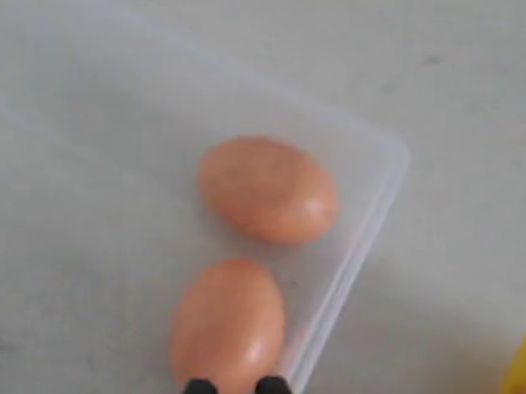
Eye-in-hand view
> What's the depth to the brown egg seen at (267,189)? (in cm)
22.1 centimetres
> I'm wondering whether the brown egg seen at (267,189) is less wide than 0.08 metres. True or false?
true
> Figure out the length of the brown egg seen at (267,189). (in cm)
5.7 centimetres
